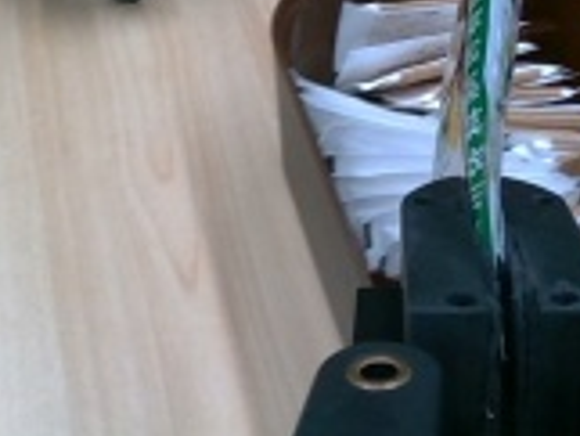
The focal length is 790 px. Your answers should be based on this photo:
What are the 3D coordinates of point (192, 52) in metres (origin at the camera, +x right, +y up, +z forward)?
(-0.040, 0.071, 0.342)

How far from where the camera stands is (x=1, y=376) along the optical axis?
0.25 meters

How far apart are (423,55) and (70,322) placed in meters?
0.15

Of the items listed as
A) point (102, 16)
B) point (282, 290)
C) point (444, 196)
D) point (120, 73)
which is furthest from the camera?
point (102, 16)

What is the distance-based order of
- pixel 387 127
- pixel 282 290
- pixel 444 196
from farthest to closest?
pixel 282 290 > pixel 387 127 > pixel 444 196

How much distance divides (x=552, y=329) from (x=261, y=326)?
0.619 feet

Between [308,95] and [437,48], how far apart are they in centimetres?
5.6

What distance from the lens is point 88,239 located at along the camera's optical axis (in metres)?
0.28

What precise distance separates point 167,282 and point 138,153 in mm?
61

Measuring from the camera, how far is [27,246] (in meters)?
0.28

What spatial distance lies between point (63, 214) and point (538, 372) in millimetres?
238

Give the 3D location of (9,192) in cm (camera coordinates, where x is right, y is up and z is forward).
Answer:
(-9.8, 0.9, 29.7)

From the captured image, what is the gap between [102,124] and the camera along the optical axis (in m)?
0.32

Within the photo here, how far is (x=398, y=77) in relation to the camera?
0.890 feet

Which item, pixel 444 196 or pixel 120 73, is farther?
pixel 120 73

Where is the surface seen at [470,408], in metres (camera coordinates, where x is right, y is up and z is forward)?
(0.018, -0.019, 0.077)

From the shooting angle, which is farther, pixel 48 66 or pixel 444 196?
pixel 48 66

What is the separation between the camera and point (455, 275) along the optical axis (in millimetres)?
83

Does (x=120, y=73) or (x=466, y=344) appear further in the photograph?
(x=120, y=73)

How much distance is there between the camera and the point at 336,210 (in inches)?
8.19

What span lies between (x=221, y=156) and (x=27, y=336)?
0.09m

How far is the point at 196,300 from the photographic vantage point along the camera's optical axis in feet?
0.87

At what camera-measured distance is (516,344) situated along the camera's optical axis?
0.08m
